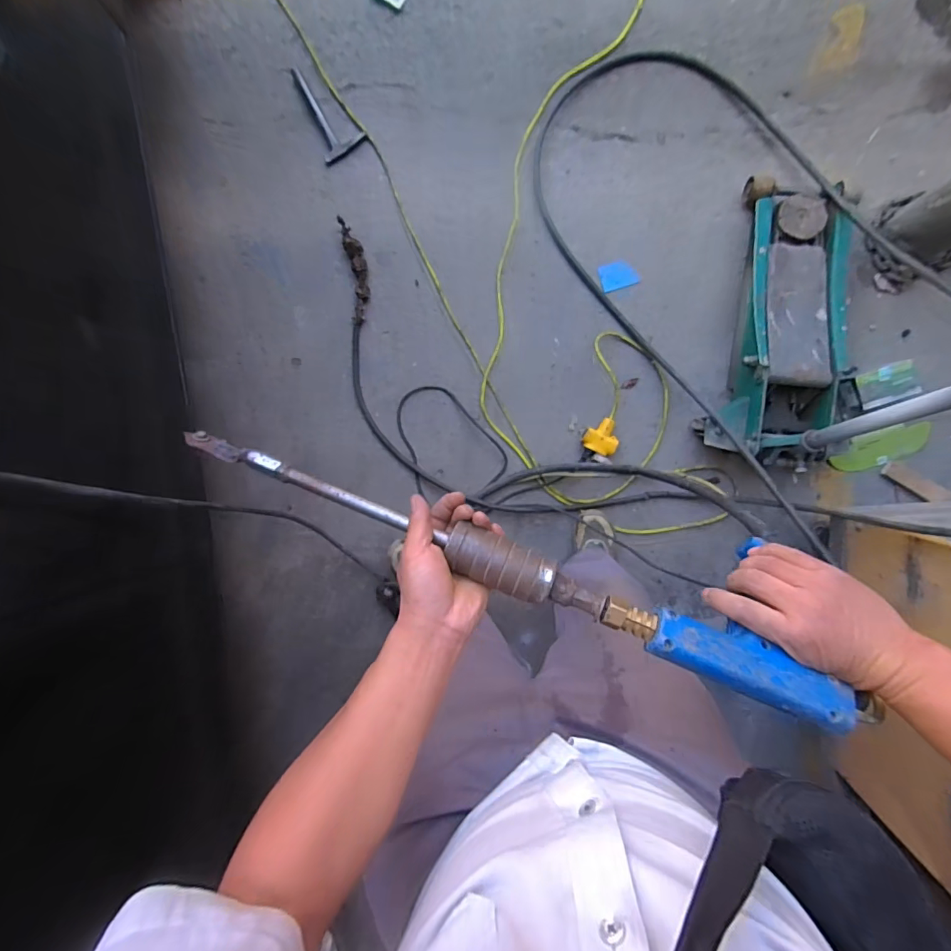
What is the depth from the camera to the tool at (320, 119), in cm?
119.0
